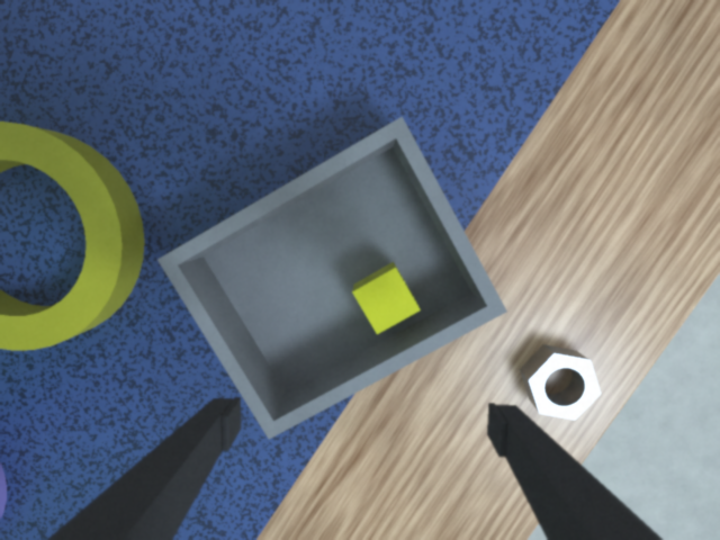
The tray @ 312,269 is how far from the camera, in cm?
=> I'd say 26.1cm.
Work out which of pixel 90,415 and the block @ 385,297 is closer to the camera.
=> The nearer one is the block @ 385,297.
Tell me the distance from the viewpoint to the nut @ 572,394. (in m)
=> About 0.262m from the camera.
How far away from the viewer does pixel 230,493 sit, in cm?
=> The depth is 28.2cm.
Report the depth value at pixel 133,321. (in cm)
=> I'd say 27.0cm.
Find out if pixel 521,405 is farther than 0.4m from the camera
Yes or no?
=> no
